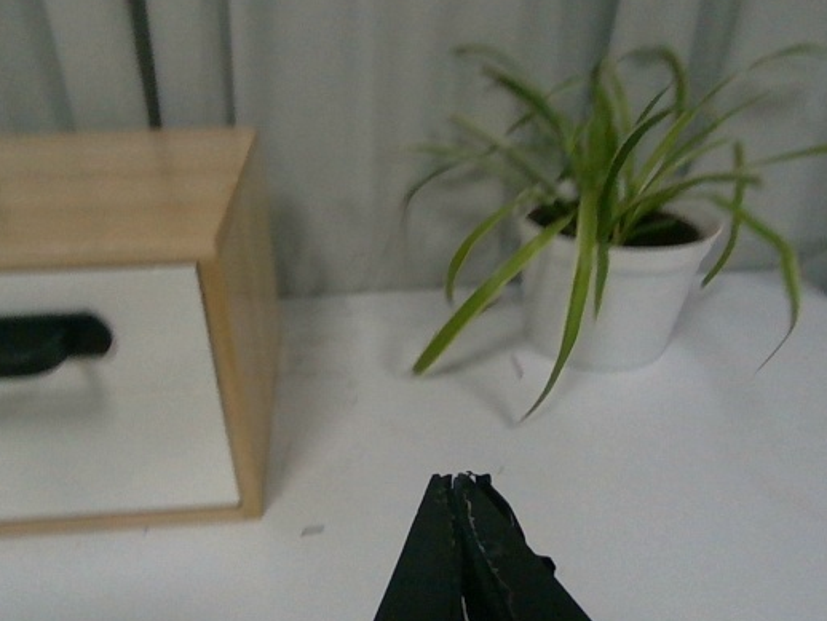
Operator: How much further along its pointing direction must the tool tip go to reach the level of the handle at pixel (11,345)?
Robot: 204 mm.
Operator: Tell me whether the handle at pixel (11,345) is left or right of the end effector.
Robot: Left.
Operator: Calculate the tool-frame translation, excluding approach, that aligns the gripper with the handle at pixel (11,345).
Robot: Left by 194 mm / down by 93 mm.
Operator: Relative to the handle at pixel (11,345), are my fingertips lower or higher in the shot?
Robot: Lower.
